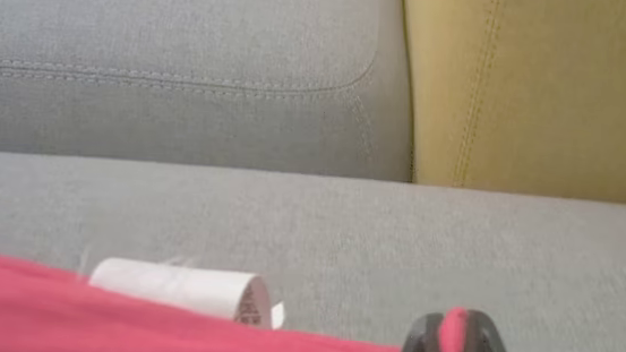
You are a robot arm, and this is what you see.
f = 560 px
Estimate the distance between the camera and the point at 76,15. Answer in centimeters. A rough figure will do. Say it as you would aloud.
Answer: Forty-five centimetres.
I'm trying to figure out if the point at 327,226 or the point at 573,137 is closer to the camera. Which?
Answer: The point at 327,226.
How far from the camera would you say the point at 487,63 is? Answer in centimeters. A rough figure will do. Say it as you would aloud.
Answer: Thirty-five centimetres.
